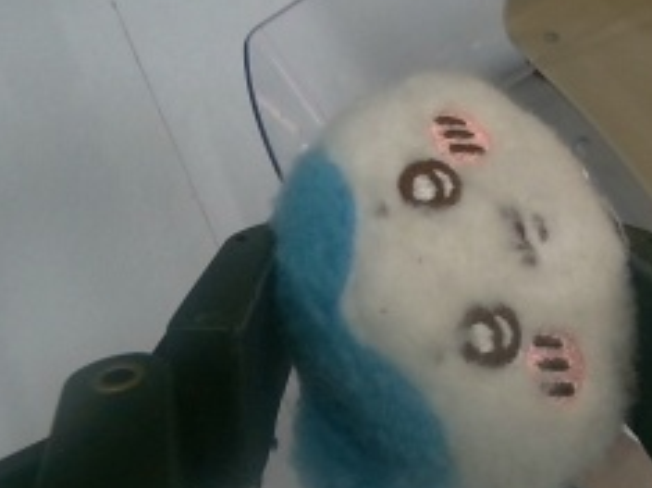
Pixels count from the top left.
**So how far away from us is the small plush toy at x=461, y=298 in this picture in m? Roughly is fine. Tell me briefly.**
Depth: 0.06m.

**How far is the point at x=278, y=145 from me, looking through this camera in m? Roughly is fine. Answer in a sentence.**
I'd estimate 0.24m.

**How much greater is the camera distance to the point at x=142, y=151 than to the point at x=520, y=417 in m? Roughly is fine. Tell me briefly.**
About 0.18m further away.

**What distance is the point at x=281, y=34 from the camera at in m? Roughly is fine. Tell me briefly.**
0.26m or so.

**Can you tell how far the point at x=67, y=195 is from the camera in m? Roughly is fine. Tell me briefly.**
Around 0.24m.

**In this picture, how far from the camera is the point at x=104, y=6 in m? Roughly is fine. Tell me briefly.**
Somewhere near 0.29m.

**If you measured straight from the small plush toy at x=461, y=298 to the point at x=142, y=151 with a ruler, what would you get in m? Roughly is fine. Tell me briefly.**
Roughly 0.21m in a straight line.

